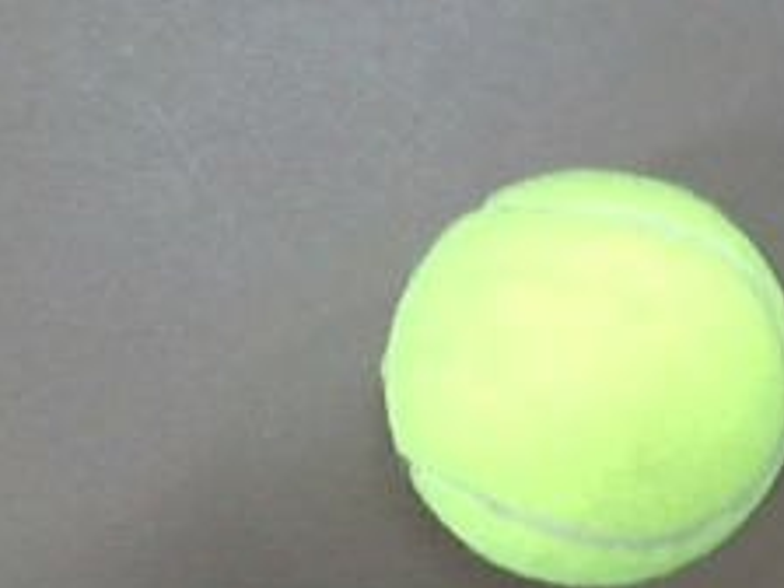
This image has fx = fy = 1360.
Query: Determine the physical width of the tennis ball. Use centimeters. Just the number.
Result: 6.2
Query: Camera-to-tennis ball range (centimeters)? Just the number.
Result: 19.1
